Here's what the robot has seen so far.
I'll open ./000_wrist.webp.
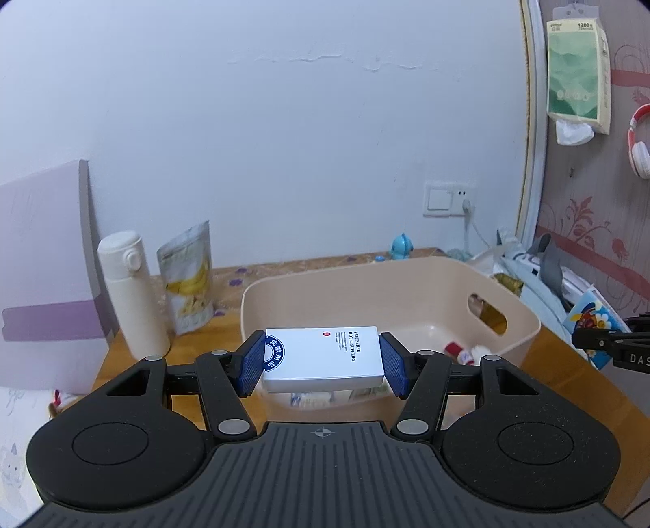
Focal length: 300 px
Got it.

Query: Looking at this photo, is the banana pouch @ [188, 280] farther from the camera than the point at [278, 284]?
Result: yes
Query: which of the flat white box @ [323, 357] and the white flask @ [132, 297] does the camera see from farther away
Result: the white flask
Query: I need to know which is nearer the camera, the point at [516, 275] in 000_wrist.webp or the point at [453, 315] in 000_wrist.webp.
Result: the point at [453, 315] in 000_wrist.webp
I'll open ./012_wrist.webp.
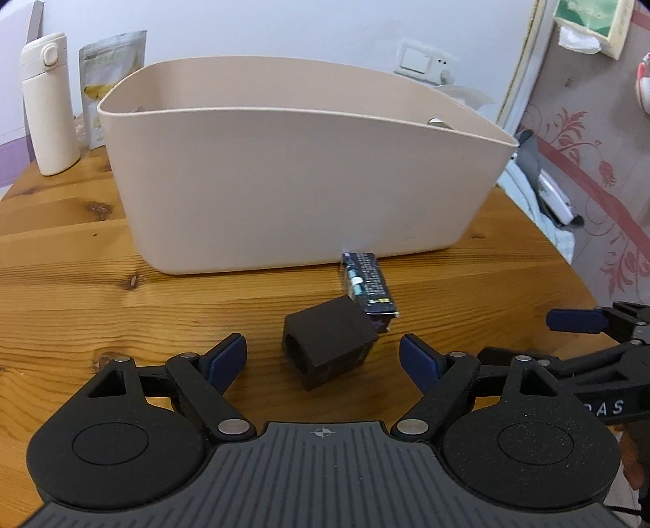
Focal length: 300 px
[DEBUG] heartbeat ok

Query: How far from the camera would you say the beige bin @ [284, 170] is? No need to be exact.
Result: about 14 centimeters
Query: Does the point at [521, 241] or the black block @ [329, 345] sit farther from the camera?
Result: the point at [521, 241]
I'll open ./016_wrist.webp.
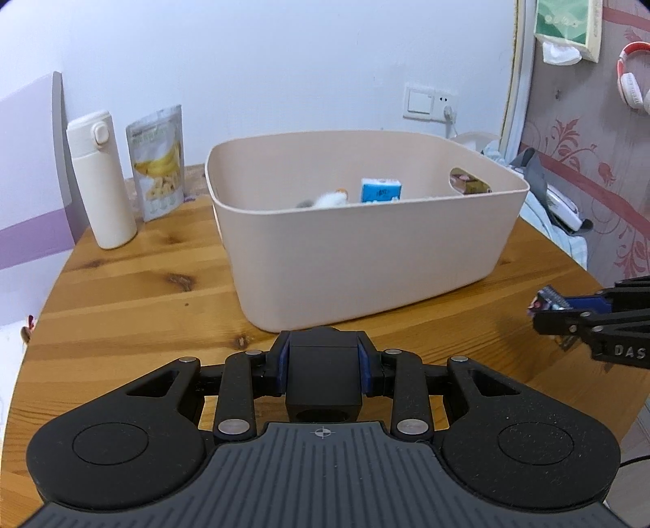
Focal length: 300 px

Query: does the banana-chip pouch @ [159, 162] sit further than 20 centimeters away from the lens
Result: yes
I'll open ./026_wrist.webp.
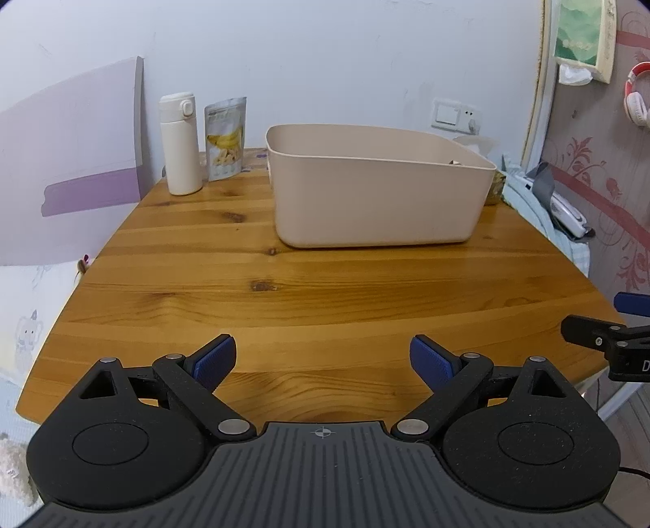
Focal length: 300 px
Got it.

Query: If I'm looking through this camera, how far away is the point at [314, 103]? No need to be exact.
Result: about 70 centimeters
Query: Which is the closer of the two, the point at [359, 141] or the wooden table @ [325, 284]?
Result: the wooden table @ [325, 284]
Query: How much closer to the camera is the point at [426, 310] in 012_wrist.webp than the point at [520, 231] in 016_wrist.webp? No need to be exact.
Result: 20 centimeters
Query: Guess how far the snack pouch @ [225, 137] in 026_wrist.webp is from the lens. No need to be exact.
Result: about 52 centimeters
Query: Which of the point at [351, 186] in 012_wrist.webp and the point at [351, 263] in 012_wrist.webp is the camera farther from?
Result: the point at [351, 263] in 012_wrist.webp
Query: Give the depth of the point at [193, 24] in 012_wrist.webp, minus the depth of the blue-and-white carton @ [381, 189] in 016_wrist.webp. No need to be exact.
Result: 6 centimeters
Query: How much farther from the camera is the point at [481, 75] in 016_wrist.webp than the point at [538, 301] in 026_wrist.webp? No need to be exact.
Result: 35 centimeters
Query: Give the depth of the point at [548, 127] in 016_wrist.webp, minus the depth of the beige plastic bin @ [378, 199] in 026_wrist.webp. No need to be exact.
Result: 31 centimeters
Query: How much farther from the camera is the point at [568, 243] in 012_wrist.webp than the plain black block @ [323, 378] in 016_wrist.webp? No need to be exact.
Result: 39 centimeters
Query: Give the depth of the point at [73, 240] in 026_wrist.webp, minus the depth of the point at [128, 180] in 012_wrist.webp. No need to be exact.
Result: 53 centimeters
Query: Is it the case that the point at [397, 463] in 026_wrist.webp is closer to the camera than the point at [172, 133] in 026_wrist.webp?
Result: yes
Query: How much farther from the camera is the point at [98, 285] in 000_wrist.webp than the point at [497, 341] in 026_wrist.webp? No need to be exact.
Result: 27 centimeters
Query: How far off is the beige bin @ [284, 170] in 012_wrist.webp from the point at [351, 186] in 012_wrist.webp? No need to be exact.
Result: about 4 centimeters
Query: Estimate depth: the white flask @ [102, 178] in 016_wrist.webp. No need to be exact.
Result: about 28 centimeters
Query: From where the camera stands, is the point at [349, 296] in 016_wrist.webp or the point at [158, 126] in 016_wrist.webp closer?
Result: the point at [349, 296] in 016_wrist.webp
